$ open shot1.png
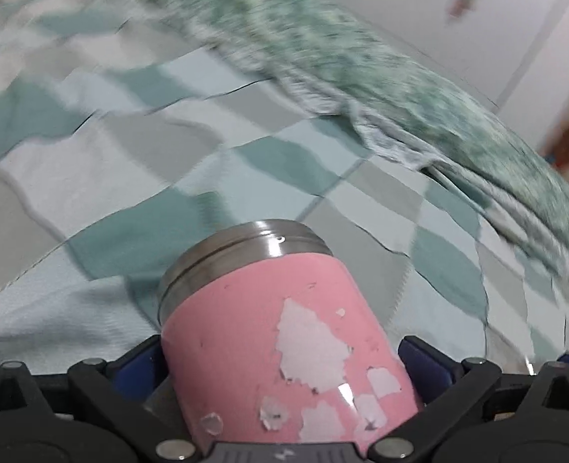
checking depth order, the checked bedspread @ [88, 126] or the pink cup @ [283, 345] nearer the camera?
pink cup
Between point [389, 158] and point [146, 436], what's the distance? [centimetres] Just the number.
53.9
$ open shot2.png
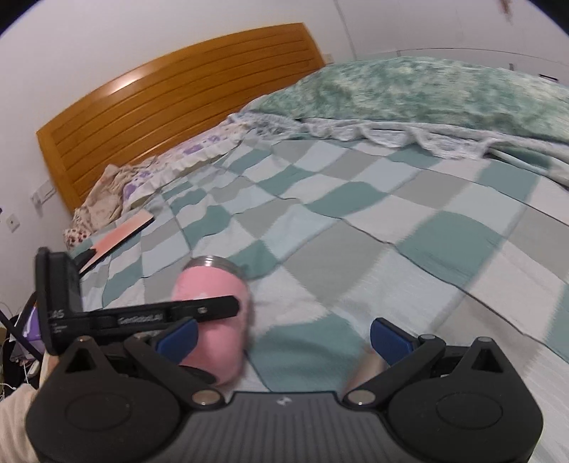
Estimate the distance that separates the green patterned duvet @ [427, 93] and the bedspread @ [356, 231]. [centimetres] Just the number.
51.3
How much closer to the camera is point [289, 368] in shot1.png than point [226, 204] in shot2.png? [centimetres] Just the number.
44.1
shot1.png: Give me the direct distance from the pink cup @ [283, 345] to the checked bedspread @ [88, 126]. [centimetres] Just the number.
25.8
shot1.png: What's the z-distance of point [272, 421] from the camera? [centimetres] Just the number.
8.2
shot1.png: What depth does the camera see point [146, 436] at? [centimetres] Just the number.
6.2
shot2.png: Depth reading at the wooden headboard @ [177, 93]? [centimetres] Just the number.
107.6
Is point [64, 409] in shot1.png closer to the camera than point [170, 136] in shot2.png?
Yes.
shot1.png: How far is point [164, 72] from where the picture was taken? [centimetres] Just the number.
42.0
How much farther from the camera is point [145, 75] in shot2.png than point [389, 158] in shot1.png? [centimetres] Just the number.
41.2
